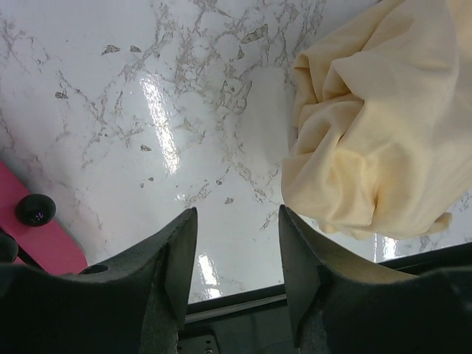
Which side of the frame should the arm head for if it wants to touch the black knob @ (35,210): right or left?
Answer:
left
Which direction, left or right, do you sweep the black knob to get it closer to the gripper, as the camera sees it?
Answer:
right
